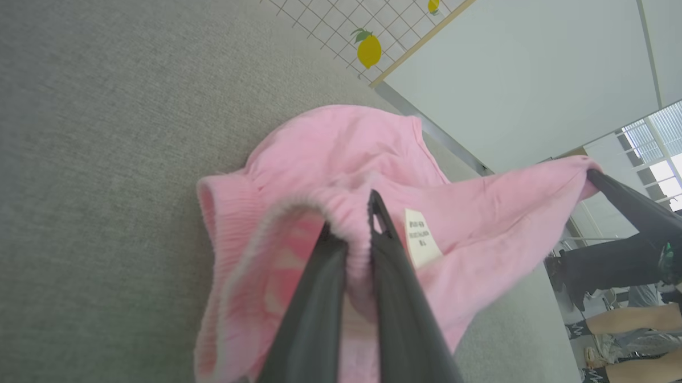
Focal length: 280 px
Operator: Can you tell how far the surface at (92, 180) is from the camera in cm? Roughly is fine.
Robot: 12
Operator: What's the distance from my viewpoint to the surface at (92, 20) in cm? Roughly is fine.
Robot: 14
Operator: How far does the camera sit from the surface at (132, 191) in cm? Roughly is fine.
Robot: 13
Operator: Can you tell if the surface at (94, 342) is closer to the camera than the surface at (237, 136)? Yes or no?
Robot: yes
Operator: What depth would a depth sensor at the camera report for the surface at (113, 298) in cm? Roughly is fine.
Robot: 11
